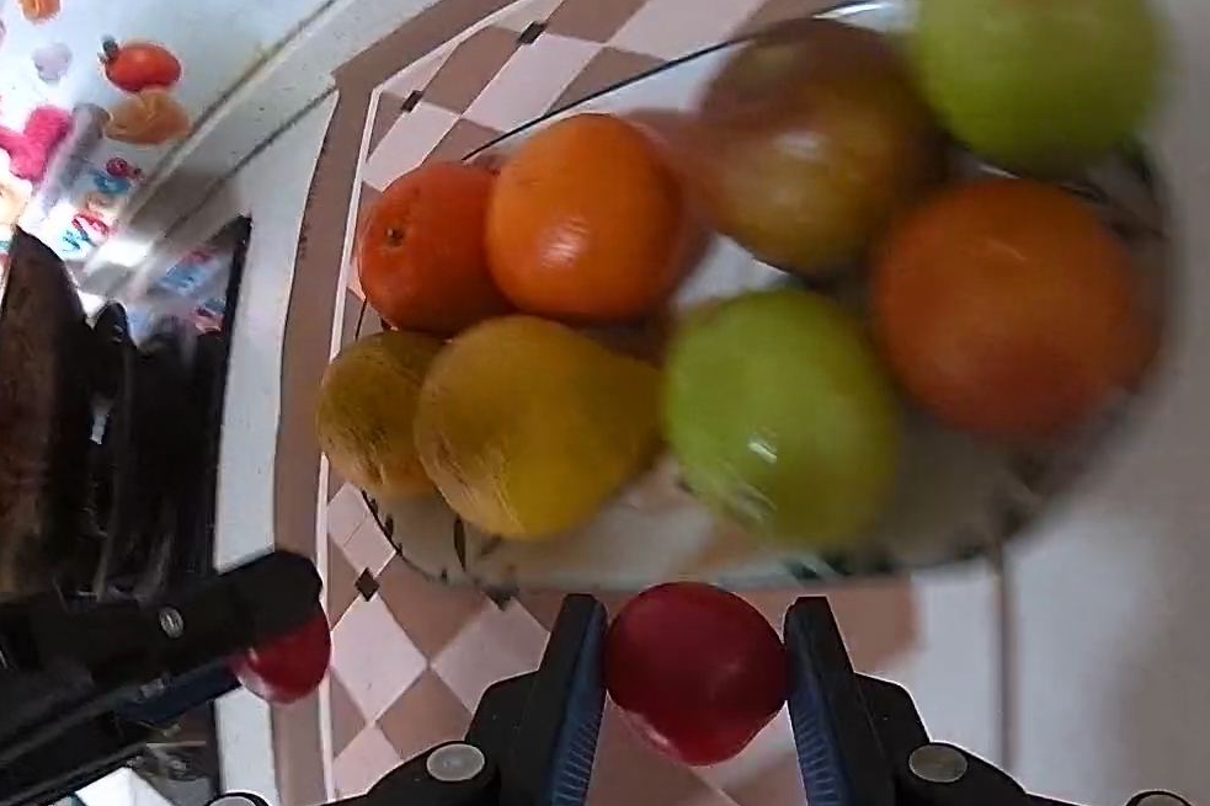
### The red apple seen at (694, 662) vs the fruit seen at (1037, 46): which one is larger in actual size?
fruit

### To place the fruit seen at (1037, 46) at the red apple, would a person move it down or up in the picture?
down

### which way does the red apple need to move to get to the fruit seen at (1037, 46)? left or right?
right

